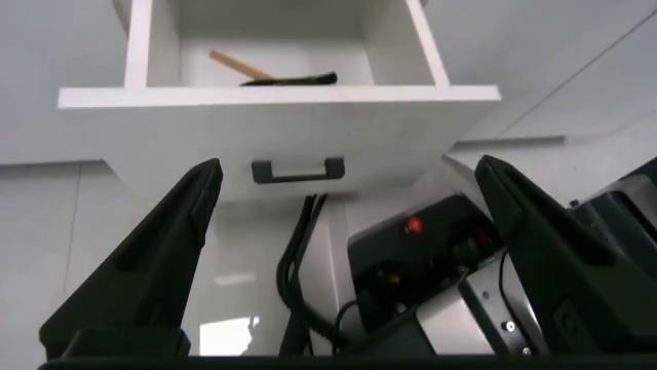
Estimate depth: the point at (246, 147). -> 0.284 meters
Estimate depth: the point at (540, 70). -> 0.576 meters
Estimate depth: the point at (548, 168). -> 0.945 meters
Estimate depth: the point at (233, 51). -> 0.464 meters
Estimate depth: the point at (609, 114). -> 0.802 meters
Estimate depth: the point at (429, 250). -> 0.584 meters
